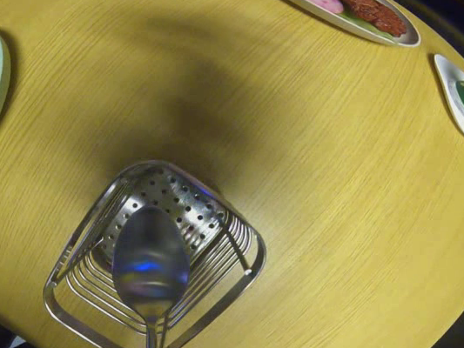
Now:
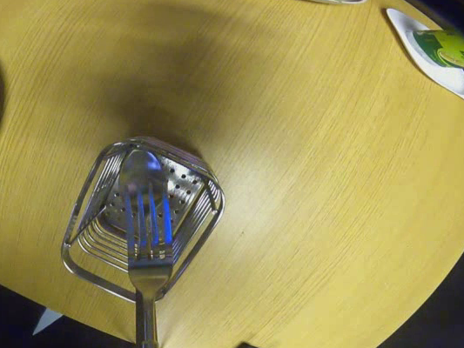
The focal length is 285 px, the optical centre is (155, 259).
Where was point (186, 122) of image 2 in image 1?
[211, 154]
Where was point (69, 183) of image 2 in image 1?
[63, 203]
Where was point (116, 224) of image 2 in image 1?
[110, 259]
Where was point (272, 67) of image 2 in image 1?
[316, 106]
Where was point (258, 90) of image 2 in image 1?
[298, 130]
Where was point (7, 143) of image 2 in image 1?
[4, 145]
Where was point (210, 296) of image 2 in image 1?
out of view
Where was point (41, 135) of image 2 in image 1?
[43, 142]
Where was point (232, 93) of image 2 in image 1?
[269, 129]
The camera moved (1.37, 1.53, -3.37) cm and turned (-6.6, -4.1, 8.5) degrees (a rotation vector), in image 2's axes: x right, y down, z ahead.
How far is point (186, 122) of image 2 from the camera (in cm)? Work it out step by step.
Match in image 1: (211, 154)
Lens distortion: too large to triangulate
Depth by eye ≈ 20.6 cm
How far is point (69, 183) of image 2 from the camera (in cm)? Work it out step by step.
Match in image 1: (63, 203)
Lens distortion: too large to triangulate
Depth by eye ≈ 24.7 cm
